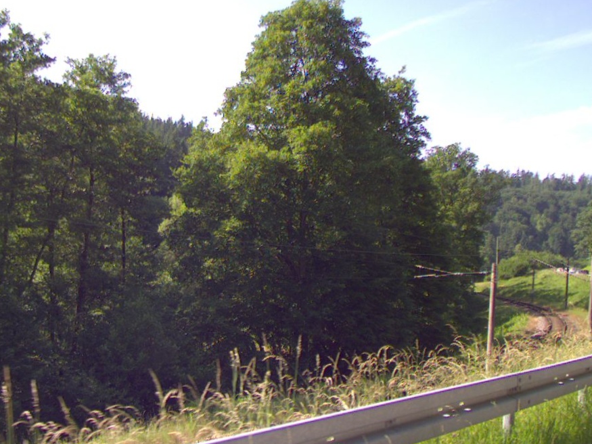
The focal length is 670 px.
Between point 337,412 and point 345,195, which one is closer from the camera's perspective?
point 337,412

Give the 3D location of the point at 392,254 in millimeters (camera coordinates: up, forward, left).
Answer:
(-2331, 50873, -6742)

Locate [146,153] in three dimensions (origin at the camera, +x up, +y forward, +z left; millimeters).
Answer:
(4834, 48294, 10802)

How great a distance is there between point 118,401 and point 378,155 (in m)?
21.2

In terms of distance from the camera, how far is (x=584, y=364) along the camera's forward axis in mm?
6993

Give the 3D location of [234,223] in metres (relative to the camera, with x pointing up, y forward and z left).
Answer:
(-0.05, 38.81, 3.53)

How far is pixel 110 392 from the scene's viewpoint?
30.9 meters

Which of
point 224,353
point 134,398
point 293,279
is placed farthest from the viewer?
point 293,279

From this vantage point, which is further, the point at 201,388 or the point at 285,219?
the point at 285,219

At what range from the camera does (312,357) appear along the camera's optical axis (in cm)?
4967

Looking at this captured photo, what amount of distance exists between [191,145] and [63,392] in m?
23.3

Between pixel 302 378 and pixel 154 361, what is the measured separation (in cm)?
1164

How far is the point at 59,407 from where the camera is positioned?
28451 millimetres

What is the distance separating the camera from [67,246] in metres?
48.0

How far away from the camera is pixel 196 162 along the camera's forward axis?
43.9 m

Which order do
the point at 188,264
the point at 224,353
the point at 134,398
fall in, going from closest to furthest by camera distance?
the point at 134,398 → the point at 224,353 → the point at 188,264

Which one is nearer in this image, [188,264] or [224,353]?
[224,353]

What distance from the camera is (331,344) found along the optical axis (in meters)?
46.9

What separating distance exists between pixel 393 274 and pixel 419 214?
14.4 m

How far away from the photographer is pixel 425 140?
66.3 metres

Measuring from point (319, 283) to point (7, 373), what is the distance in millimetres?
23267

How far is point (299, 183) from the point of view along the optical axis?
45.5 meters

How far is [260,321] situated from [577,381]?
3570 cm
